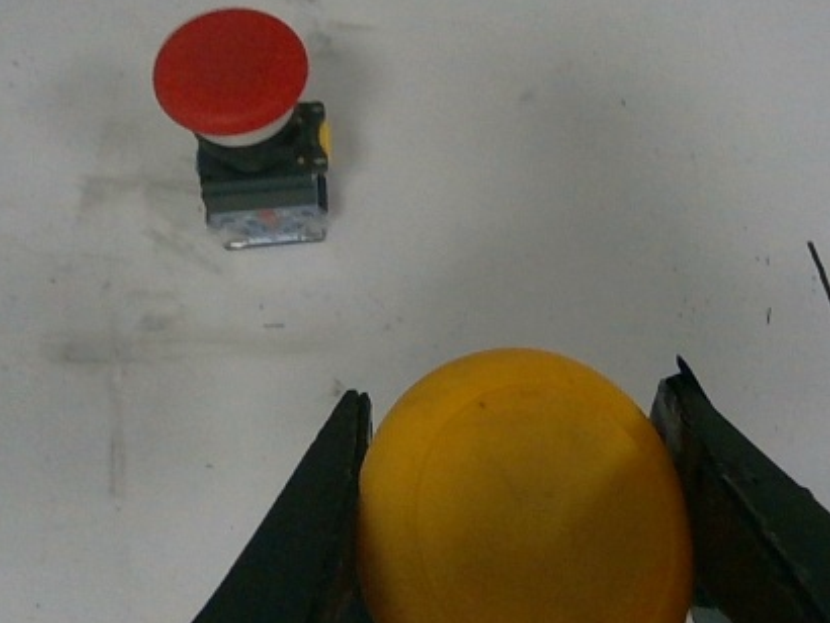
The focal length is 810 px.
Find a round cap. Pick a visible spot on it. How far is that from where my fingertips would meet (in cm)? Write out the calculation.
Where the fingertips would meet: pixel (480, 400), depth ≈ 10.0 cm
Round cap: pixel (525, 563), depth ≈ 7.8 cm
Forward = object depth − fingertip depth = 7.8 − 10.0 = -2.2 cm
Right of the fingertips ≈ 0.3 cm
Down from the fingertips ≈ 1.1 cm
Straight-line distance = √(forward² + right² + down²) = √((-2.2)² + 0.3² + 1.1²) = 2.5 cm
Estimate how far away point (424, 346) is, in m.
0.242
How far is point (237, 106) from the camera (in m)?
0.194
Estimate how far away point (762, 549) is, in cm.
7.2
